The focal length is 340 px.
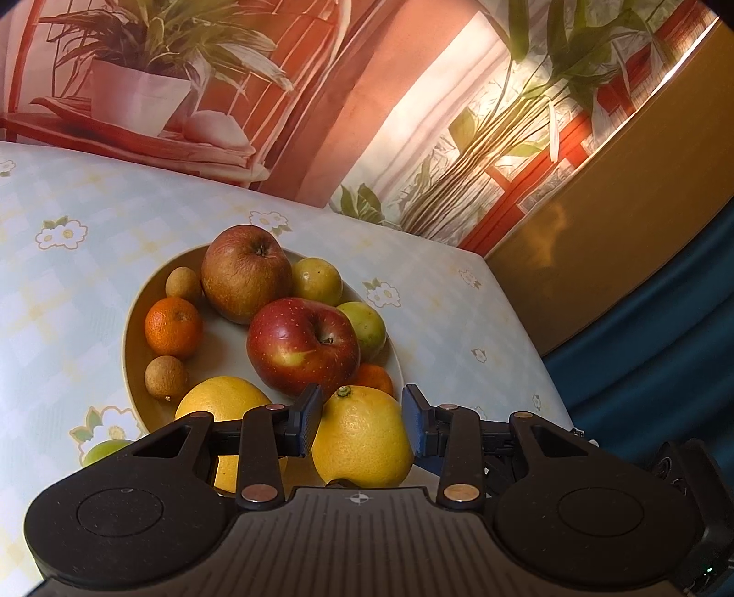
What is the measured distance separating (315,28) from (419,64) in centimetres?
14.2

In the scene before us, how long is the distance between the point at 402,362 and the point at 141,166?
1.078 ft

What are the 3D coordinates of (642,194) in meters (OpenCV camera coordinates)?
(0.582, -0.238, 0.496)

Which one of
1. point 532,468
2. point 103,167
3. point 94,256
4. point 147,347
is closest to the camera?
point 532,468

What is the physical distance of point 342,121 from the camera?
40.9 cm

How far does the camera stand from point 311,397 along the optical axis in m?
0.127

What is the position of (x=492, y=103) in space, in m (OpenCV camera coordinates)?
(0.197, -0.308, 0.416)

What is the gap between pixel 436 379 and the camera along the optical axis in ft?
1.047

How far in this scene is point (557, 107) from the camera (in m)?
0.419

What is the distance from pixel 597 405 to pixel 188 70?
92.3cm

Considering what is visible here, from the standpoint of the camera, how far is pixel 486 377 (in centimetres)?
36.6

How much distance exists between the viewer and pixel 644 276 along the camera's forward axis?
581 mm

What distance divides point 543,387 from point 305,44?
53.7 cm

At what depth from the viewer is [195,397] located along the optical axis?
0.475 feet

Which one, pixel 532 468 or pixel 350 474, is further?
pixel 350 474

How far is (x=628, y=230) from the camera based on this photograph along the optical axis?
55.1 centimetres

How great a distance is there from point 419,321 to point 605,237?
539 millimetres

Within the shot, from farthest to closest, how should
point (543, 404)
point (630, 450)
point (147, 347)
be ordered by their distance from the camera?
point (630, 450) > point (543, 404) > point (147, 347)

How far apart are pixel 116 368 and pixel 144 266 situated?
85mm

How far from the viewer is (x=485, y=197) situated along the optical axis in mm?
569

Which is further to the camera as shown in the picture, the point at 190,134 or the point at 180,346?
the point at 190,134

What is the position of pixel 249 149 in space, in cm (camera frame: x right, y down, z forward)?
(-14.4, -21.2, 39.9)

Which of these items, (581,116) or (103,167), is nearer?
(103,167)
